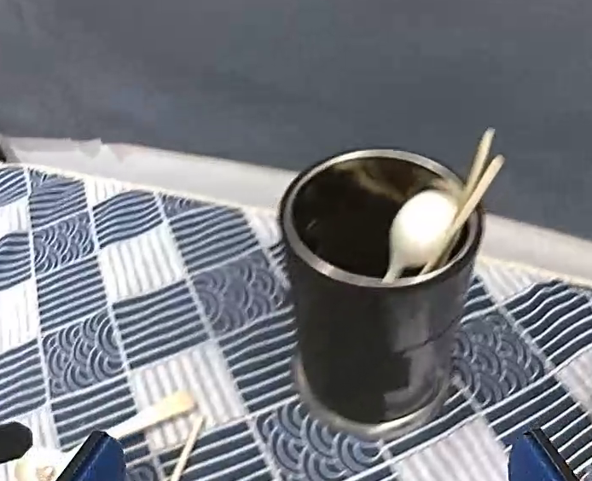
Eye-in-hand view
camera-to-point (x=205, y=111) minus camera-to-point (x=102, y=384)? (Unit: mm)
125 mm

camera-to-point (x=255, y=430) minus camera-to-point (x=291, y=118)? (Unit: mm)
-126 mm

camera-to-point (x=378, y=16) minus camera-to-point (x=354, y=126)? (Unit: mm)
-89 mm

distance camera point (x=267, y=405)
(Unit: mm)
370 mm

